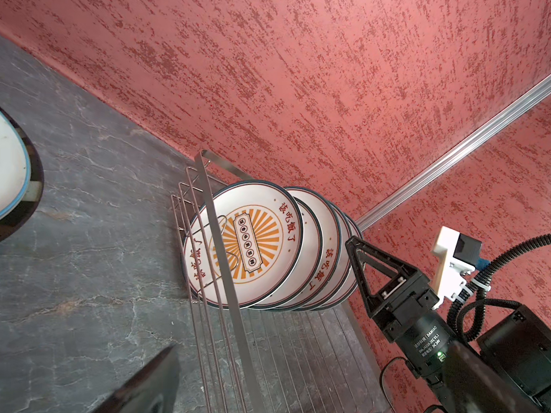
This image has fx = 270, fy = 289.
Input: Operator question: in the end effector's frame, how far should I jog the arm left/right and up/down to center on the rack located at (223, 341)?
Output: 0.120 meters left, 0.234 meters down.
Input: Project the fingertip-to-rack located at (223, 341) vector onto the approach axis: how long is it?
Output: 0.193 meters.
